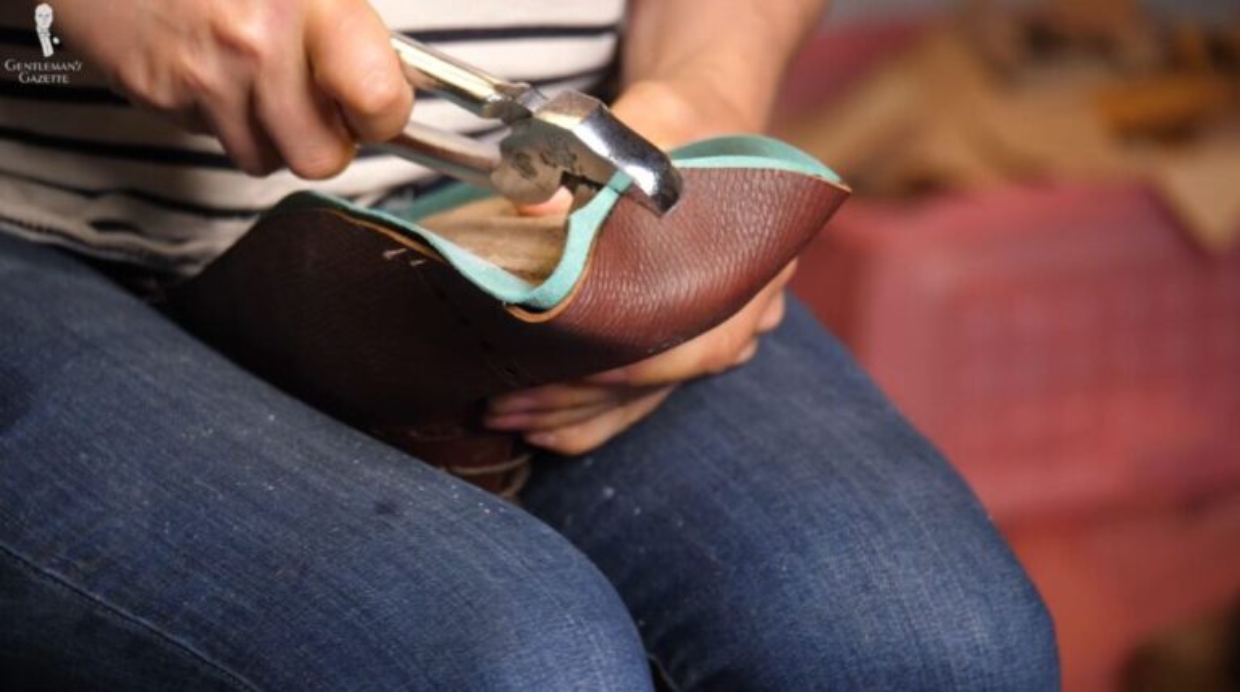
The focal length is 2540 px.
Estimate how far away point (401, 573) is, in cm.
92.5
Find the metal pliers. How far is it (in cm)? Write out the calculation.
Pixel: (532, 137)
Edges: (409, 79), (680, 186)
Size in pixels = √((680 − 409)² + (186 − 79)²) = 291 px
Physical size ≈ 11.0 cm
Depth = focal length × physical size ÷ size in pixels = 2540 × 11.0 ÷ 291 = 96.0 cm
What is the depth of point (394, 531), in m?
0.941
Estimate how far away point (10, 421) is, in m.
0.981
